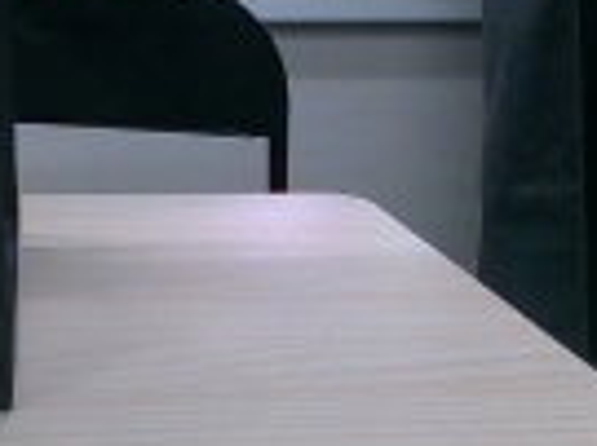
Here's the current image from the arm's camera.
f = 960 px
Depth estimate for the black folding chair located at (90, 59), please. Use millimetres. 990 millimetres or so.
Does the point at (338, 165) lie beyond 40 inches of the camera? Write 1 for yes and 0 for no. 1
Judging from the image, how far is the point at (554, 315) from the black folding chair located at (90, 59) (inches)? My estimate is 30.2 inches.
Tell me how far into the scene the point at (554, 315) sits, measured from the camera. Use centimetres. Roughly 142.9 centimetres from the viewpoint.
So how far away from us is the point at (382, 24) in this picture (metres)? Roughly 1.588 metres.
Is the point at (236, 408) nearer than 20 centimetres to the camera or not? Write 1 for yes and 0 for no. 0
